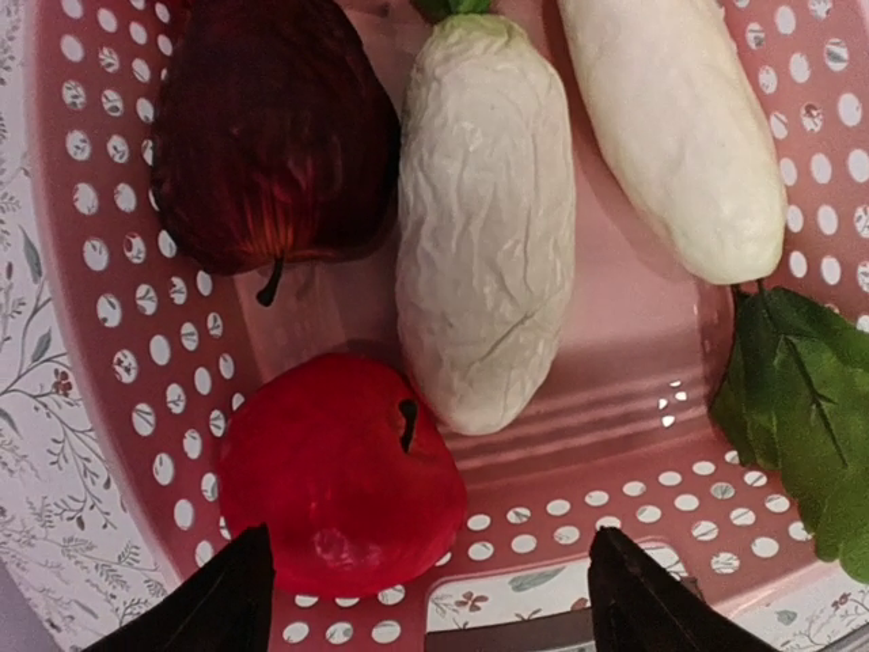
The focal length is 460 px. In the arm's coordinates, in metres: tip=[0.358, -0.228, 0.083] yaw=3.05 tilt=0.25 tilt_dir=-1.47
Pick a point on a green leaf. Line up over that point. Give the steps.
Green leaf: pixel (801, 408)
Spot straight below the gripper: (436, 500)
Gap right in the picture ≈ 0.108 m
Gap up in the picture ≈ 0.022 m
Picture right, in the arm's axes = (cos(yaw), sin(yaw)) = (cos(3.05), sin(3.05)) = (-0.996, 0.091)
Picture up, in the arm's axes = (-sin(yaw), cos(yaw)) = (-0.091, -0.996)
Move = gap right × picture right + gap up × picture up = 0.108 × (-0.996, 0.091) + 0.022 × (-0.091, -0.996) = (-0.110, -0.012) m
Target = tip + move = (0.358, -0.228) + (-0.110, -0.012) = (0.248, -0.240) m
Distance to move = √((-0.110)² + (-0.012)²) = 0.111 m
Lined up to begin with (within 0.02 m)? 0.111 ≥ 0.02, so no
